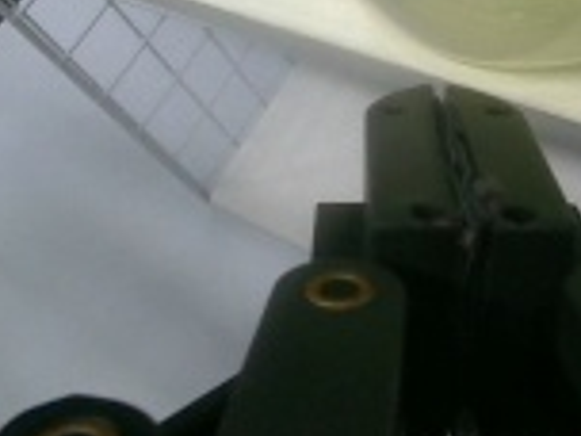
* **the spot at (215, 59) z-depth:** 44 centimeters
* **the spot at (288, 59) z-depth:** 42 centimeters
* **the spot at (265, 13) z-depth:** 16 centimeters
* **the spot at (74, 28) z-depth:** 50 centimeters
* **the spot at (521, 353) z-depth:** 8 centimeters
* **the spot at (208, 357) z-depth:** 37 centimeters
